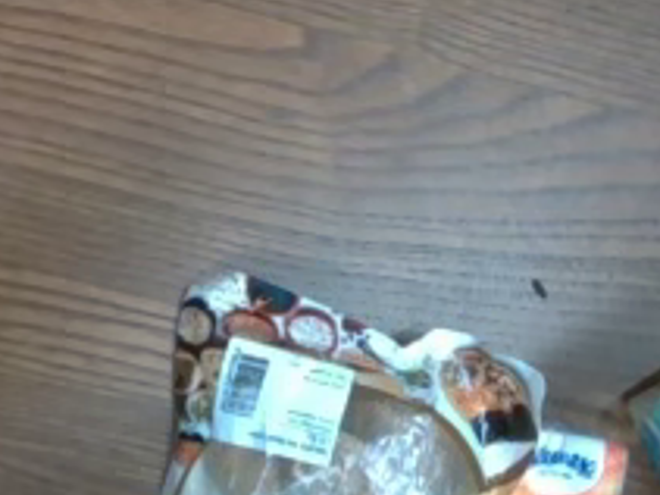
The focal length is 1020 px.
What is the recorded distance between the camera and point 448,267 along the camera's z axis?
1.378ft

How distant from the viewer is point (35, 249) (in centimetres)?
39.6

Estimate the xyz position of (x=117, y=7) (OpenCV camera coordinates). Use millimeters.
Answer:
(-85, -94, 414)

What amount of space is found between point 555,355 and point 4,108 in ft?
0.795

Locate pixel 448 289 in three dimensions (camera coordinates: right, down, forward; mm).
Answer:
(48, 18, 419)

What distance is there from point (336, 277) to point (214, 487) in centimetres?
9.8

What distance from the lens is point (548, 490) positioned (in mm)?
388

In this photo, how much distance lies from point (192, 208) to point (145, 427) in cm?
8.9

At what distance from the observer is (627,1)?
17.61 inches

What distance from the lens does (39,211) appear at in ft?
1.307

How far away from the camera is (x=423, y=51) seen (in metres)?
0.431

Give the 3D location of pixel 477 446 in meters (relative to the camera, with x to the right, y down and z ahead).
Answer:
(0.055, 0.075, 0.381)

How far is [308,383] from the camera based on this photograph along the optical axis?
0.378m

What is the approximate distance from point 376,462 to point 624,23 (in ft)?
0.703

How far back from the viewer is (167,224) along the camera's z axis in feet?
1.330

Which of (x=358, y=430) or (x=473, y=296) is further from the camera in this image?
(x=473, y=296)

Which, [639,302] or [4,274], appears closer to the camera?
[4,274]

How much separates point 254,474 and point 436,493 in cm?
6.8

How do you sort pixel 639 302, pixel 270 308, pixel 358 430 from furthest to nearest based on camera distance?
1. pixel 639 302
2. pixel 270 308
3. pixel 358 430

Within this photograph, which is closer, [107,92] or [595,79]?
[107,92]

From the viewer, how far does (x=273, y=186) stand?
0.414 metres

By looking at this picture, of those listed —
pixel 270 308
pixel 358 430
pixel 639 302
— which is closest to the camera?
pixel 358 430

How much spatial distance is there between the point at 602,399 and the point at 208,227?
17.7 cm
